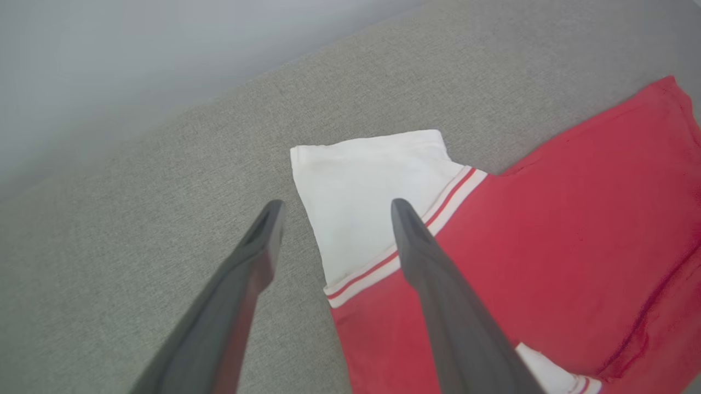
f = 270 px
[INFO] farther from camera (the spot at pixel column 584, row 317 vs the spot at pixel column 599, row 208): spot at pixel column 599, row 208
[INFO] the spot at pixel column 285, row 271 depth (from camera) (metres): 0.215
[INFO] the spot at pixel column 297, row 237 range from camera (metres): 0.225
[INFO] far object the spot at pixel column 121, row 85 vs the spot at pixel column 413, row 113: spot at pixel column 121, row 85
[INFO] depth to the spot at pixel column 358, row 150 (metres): 0.244
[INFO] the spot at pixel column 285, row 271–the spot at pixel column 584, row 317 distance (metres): 0.247
